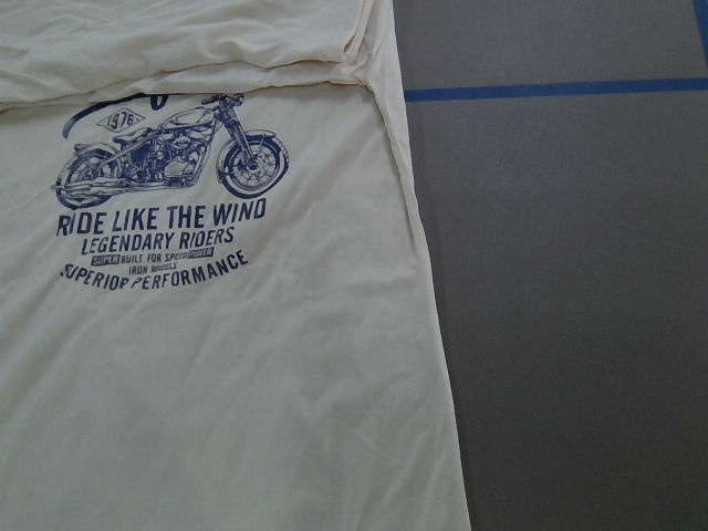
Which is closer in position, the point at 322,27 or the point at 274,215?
the point at 274,215

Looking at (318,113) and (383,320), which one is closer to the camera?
(383,320)

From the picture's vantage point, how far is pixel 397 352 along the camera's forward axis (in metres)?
0.311

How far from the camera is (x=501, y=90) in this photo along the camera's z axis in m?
0.364

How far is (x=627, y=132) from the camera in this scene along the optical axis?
342mm

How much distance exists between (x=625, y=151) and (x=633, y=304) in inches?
4.14

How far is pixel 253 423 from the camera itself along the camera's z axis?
304 mm

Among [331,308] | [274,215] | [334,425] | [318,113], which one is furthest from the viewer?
[318,113]

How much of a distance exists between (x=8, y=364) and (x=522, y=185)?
1.154 feet

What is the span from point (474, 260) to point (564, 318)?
64 mm

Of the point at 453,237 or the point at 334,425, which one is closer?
the point at 334,425

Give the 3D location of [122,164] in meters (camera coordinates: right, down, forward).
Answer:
(-0.172, -0.074, 0.377)

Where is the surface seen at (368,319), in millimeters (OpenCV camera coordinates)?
(8, 35, 320)

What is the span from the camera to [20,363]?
32.5cm

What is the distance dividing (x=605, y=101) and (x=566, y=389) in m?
0.200

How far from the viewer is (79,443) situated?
31.0 centimetres

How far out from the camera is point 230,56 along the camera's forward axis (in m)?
0.397

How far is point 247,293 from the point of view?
33.2 cm

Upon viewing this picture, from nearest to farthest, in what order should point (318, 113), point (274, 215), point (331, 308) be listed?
1. point (331, 308)
2. point (274, 215)
3. point (318, 113)

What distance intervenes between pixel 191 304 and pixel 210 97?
0.164 meters

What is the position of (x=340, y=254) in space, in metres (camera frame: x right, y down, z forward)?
(-0.010, -0.006, 0.337)

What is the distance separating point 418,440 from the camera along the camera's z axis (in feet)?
0.959

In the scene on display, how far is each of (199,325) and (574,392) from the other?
23.0 cm
